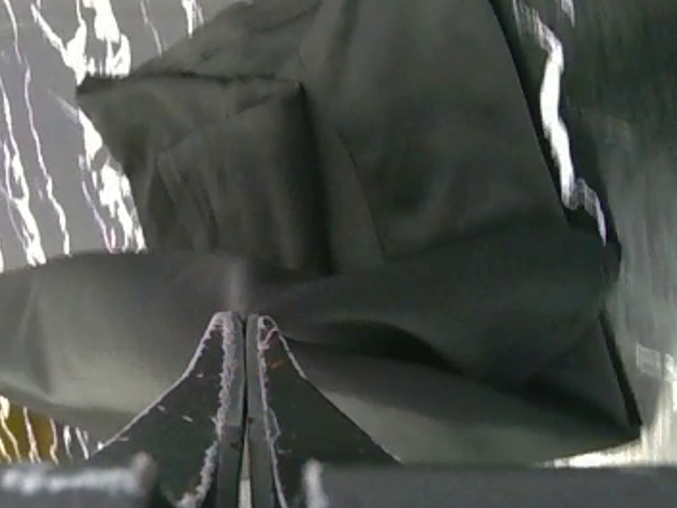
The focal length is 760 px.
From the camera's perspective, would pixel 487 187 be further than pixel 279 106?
No

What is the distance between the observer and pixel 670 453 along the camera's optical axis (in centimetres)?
28.4

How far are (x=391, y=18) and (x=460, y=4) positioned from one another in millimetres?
29

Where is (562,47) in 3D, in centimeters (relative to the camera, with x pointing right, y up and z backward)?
(7.7, 7.2, -26.8)

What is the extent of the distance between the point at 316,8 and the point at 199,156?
0.320 feet

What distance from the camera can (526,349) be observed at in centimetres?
27.2

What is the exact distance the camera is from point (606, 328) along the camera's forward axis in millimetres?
285

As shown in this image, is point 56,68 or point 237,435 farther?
point 56,68

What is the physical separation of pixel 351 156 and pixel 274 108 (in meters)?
0.042

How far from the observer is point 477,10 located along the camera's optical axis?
0.277 metres

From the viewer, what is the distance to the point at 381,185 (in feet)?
1.046

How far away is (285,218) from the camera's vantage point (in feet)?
1.125

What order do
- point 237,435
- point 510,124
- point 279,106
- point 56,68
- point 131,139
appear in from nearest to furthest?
1. point 237,435
2. point 510,124
3. point 279,106
4. point 131,139
5. point 56,68

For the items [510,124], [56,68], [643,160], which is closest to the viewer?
[643,160]

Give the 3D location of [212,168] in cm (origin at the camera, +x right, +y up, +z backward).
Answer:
(-6.2, 4.2, -36.7)

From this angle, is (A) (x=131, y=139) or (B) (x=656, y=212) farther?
(A) (x=131, y=139)

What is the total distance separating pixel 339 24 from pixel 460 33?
5.2cm

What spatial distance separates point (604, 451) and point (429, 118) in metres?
0.141

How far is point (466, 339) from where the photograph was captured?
0.266 metres

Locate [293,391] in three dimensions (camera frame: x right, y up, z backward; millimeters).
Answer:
(-6, -18, -102)

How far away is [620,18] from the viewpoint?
0.837ft

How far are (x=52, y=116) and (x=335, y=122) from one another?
0.212 meters

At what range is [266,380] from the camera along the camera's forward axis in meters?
0.107
